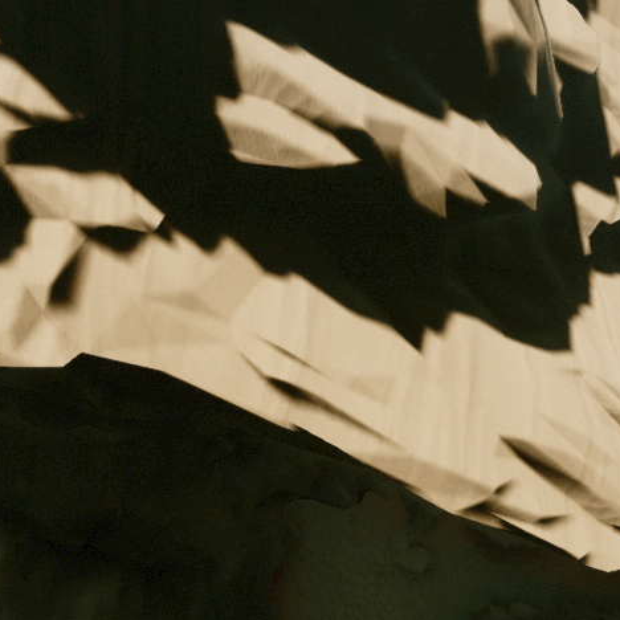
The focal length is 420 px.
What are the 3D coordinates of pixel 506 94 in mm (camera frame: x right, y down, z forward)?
(3414, -3731, 7440)

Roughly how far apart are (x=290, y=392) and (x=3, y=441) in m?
6.76

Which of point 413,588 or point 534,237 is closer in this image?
point 534,237

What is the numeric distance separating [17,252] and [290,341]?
13.6ft

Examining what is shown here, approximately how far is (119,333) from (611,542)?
9.97 m

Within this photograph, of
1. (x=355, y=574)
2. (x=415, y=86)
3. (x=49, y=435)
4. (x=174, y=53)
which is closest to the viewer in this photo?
(x=174, y=53)

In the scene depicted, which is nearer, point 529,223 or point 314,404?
point 314,404

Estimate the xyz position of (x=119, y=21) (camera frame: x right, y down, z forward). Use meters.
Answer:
(-2.71, -4.09, 6.11)

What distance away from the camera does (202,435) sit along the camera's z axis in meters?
8.91

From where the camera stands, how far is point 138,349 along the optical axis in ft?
21.5

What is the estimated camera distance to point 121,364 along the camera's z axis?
22.1 feet

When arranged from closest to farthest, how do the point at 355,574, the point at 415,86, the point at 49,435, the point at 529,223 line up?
the point at 415,86 → the point at 529,223 → the point at 49,435 → the point at 355,574

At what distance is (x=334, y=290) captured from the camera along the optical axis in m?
7.47

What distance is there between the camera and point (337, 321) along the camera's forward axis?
7.21 meters

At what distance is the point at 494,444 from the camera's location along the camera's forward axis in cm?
751

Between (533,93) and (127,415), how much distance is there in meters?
9.10

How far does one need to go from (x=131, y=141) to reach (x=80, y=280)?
229 cm

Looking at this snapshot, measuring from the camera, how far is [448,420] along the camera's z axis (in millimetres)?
7358

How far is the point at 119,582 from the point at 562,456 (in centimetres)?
1035

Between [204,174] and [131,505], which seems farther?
[131,505]

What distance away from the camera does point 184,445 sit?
10061 mm

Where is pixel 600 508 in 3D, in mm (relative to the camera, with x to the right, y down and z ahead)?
(5672, 3873, 8200)

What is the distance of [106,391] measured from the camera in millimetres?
7172
